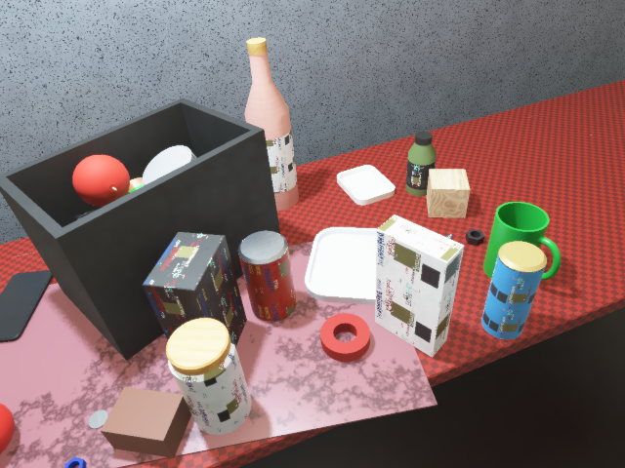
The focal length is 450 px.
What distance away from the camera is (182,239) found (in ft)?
1.800

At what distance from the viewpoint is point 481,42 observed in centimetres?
114.0

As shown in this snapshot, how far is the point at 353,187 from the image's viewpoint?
0.892m

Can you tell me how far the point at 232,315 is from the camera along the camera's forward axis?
0.595 meters

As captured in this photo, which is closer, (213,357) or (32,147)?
(213,357)

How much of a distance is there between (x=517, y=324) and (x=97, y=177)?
22.88 inches

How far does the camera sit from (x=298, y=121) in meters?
1.083

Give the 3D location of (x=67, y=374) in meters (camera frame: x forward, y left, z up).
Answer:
(0.602, 0.329, -0.190)

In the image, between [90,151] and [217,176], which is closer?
[217,176]

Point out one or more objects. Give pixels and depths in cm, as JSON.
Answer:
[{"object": "tray", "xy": [365, 184], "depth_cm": 89.7}, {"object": "block", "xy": [147, 422], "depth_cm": 49.5}, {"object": "can", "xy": [513, 289], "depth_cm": 53.3}]

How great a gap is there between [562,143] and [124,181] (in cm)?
87.8

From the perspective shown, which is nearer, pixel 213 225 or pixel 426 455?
pixel 213 225

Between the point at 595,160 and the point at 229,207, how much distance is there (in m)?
0.749

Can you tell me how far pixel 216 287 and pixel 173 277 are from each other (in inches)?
2.23

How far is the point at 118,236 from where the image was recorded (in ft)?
1.729

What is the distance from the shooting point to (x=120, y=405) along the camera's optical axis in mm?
514

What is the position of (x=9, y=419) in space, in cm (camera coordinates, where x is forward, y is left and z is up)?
(51.7, 35.0, -21.4)

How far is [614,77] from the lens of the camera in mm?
1388
